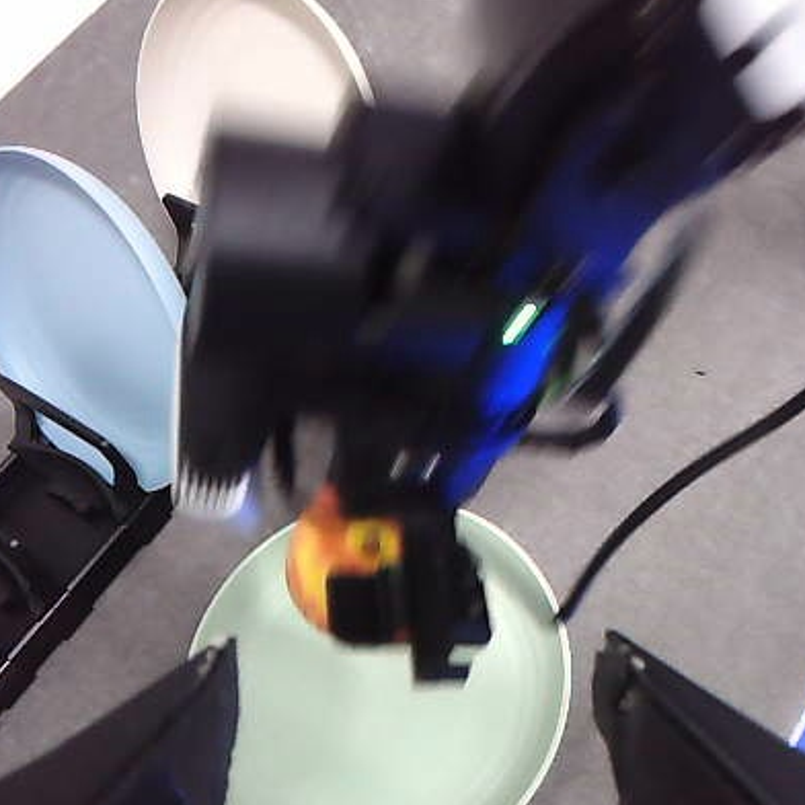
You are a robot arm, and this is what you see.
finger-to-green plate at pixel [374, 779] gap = 355 millimetres
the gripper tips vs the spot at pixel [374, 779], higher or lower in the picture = higher
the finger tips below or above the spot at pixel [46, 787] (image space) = above
